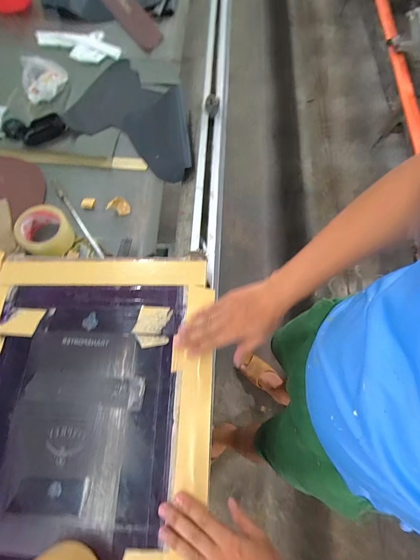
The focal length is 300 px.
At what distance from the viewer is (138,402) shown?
46.6 cm

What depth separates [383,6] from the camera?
1.354m

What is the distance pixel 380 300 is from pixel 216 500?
1.118 m

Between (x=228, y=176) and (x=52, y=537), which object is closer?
(x=52, y=537)

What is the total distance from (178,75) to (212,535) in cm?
97.1

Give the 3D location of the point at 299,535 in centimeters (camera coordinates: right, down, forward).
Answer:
(31.6, 90.5, 106.1)

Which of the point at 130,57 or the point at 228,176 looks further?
the point at 228,176

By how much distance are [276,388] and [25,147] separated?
3.681 ft

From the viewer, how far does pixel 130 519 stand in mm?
408

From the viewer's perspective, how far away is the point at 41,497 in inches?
16.79

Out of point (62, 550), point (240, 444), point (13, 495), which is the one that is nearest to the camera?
point (62, 550)

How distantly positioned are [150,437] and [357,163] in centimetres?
178.1

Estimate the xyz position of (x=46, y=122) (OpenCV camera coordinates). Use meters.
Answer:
(-0.389, -0.376, 0.714)

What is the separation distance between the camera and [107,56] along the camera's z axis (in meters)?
0.815

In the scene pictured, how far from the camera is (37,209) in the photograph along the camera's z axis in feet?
1.969

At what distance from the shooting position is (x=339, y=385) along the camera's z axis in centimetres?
31.7

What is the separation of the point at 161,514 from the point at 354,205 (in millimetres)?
483

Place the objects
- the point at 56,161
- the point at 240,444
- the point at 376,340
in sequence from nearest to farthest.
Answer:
the point at 376,340
the point at 56,161
the point at 240,444

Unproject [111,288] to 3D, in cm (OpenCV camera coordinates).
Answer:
(-17.8, 1.5, 54.0)

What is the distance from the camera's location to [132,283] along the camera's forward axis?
54.1 cm

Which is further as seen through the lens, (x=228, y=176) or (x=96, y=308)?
(x=228, y=176)

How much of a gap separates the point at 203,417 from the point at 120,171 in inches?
22.18

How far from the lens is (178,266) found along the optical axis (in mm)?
544
